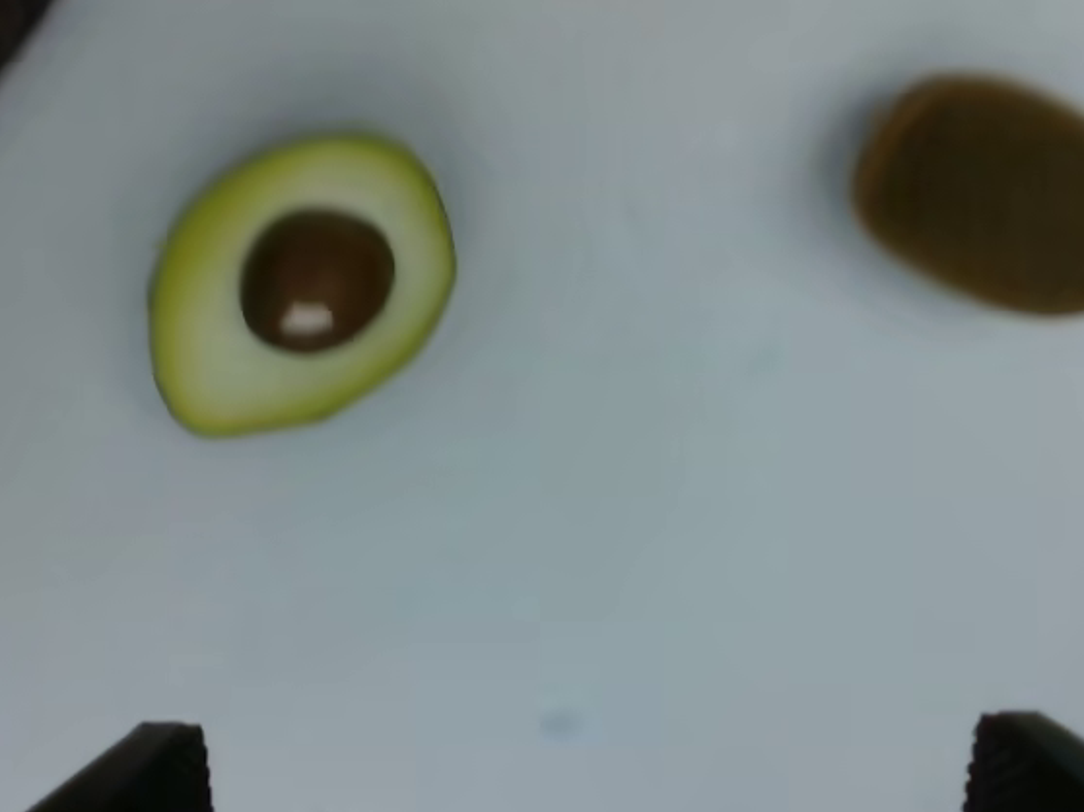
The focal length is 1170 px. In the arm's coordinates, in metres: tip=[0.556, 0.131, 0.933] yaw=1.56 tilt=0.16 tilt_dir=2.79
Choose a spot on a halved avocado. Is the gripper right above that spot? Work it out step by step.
Halved avocado: at (302, 282)
Where the gripper would land: (517, 393)
Offset right in the image ≈ -0.051 m
Offset up in the image ≈ 0.035 m
Image right, in the arm's axes = (cos(yaw), sin(yaw)) = (cos(1.56), sin(1.56)) = (0.011, 1.000)
Image up, in the arm's axes = (-sin(yaw), cos(yaw)) = (-1.000, 0.011)
Move = offset right × image right + offset up × image up = -0.051 × (0.011, 1.000) + 0.035 × (-1.000, 0.011) = (-0.036, -0.051) m
Goal = tip + move = (0.556, 0.131) + (-0.036, -0.051) = (0.520, 0.080) m
Distance to move = √((-0.036)² + (-0.051)²) = 0.062 m
Lined up (within 0.02 m)? 0.062 ≥ 0.02, so no
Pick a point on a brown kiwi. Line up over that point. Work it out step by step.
Brown kiwi: at (1007, 191)
Where the gripper would land: (517, 393)
Offset right in the image ≈ 0.122 m
Offset up in the image ≈ 0.054 m
Image right, in the arm's axes = (cos(yaw), sin(yaw)) = (cos(1.56), sin(1.56)) = (0.011, 1.000)
Image up, in the arm's axes = (-sin(yaw), cos(yaw)) = (-1.000, 0.011)
Move = offset right × image right + offset up × image up = 0.122 × (0.011, 1.000) + 0.054 × (-1.000, 0.011) = (-0.053, 0.123) m
Goal = tip + move = (0.556, 0.131) + (-0.053, 0.123) = (0.503, 0.254) m
Distance to move = √((-0.053)² + 0.123²) = 0.134 m
Lined up to begin with (within 0.02 m)? 0.134 ≥ 0.02, so no
